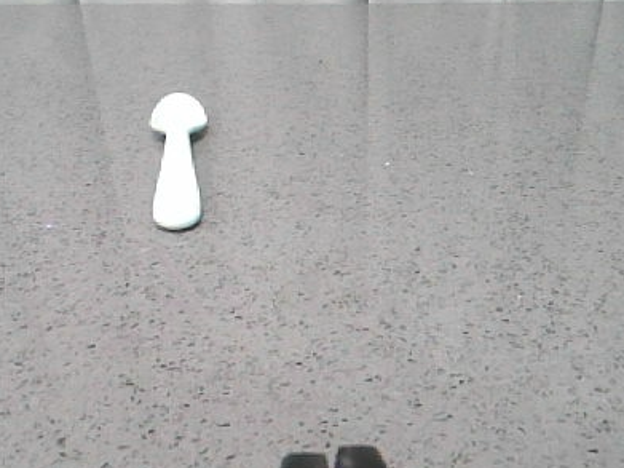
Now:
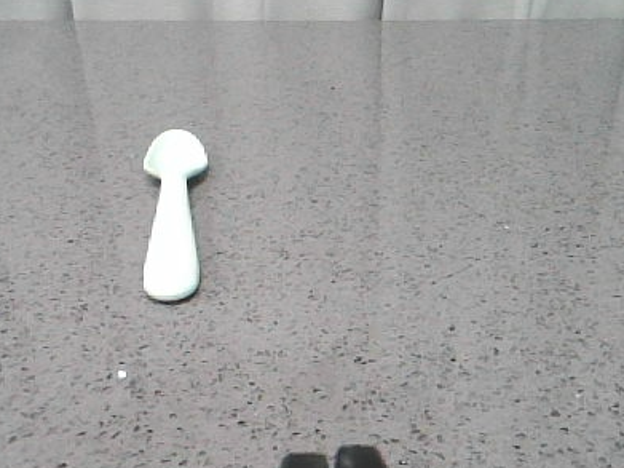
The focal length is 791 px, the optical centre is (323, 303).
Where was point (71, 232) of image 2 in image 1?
[87, 177]
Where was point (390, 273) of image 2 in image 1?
[366, 209]
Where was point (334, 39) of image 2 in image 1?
[323, 20]
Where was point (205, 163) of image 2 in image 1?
[205, 122]
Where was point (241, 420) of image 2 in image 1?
[238, 315]
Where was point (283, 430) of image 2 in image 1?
[273, 322]
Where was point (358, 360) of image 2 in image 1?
[337, 272]
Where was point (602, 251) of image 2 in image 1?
[552, 191]
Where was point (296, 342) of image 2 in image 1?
[284, 260]
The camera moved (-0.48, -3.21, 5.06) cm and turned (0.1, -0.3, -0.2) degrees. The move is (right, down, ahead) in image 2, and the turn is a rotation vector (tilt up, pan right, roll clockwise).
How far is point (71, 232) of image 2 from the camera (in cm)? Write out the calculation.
Match in image 1: (87, 177)
Lens distortion: small
Corrected for the turn = (87, 177) rotated by (-0.1, 0.3, 0.2) degrees = (92, 178)
Shift in y = 178 - 232 = -54 px
Pixels from centre = 178 - 303 = -125 px
Depth = (focal length * move down - pixels from centre * move ahead) / shift = (791 * (-3.21) - (-125) * 5.06) / (-54) = (-2539.11 - (-632.5)) / (-54) = -1906.61 / (-54) = 35.3 cm
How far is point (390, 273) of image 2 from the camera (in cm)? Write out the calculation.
Match in image 1: (366, 209)
Lens distortion: small
Corrected for the turn = (366, 209) rotated by (-0.1, 0.3, 0.2) degrees = (370, 211)
Shift in y = 211 - 273 = -62 px
Pixels from centre = 211 - 303 = -92 px
Depth = (focal length * move down - pixels from centre * move ahead) / shift = (791 * (-3.21) - (-92) * 5.06) / (-62) = (-2539.11 - (-465.52)) / (-62) = -2073.59 / (-62) = 33.4 cm
